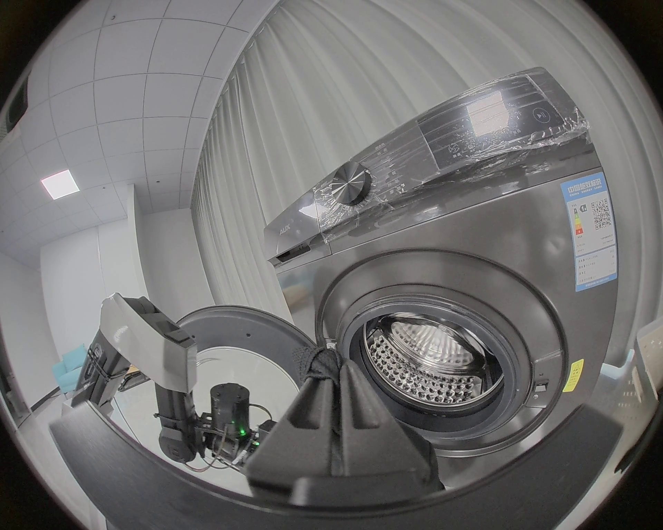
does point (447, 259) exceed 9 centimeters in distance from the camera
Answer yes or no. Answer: Yes
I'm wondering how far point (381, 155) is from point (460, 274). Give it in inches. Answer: About 6.9 inches
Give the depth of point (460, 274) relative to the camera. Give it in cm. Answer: About 18.2 centimeters
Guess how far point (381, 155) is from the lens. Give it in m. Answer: About 0.202 meters
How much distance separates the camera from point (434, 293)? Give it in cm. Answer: About 21.2 centimeters
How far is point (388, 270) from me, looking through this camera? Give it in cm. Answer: About 24.6 centimeters
